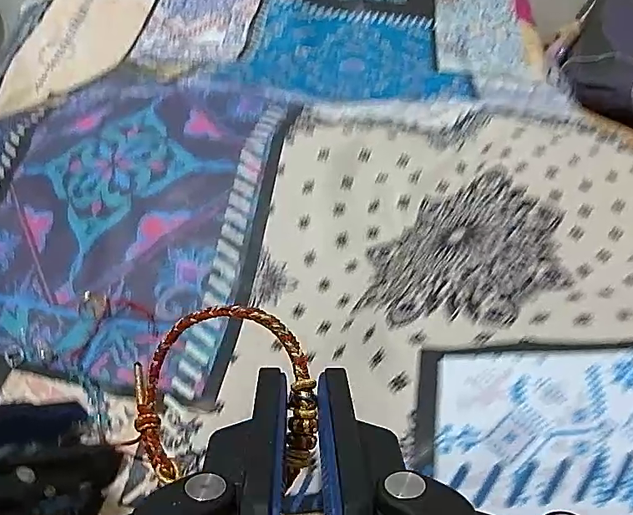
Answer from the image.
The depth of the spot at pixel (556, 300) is 18.6 cm.
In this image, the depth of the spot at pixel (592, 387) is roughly 14.0 cm.
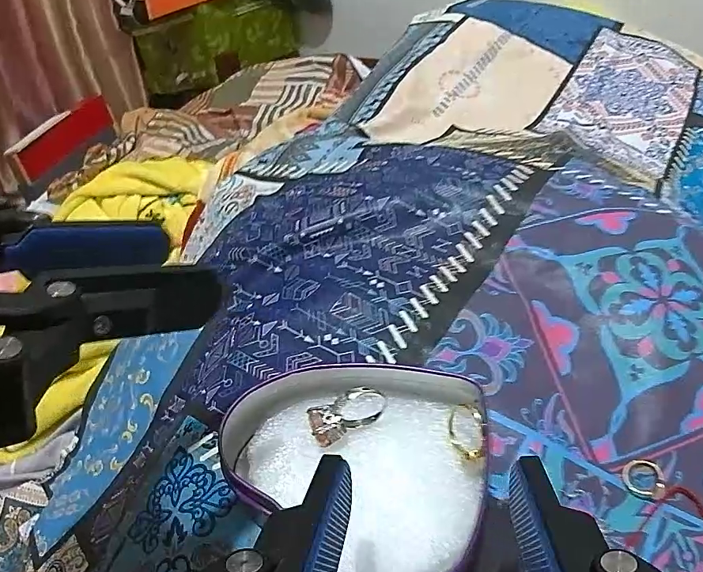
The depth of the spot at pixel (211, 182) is 50.5 cm.
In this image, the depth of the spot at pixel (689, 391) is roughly 19.1 cm.
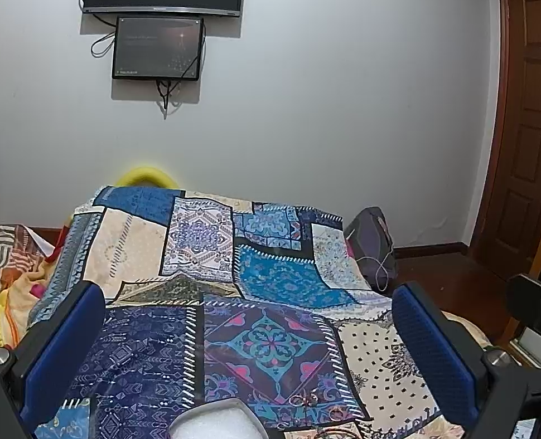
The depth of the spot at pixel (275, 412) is 36.5 cm.
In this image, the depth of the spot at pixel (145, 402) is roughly 33.6 cm.
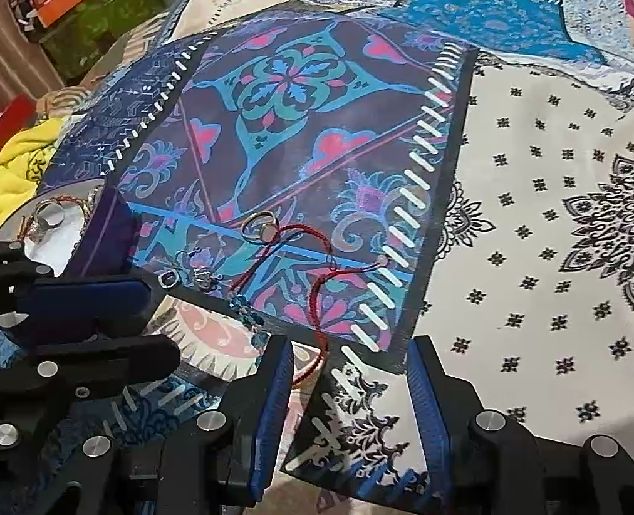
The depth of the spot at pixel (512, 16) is 38.6 cm.
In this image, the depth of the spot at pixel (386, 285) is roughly 16.0 cm.
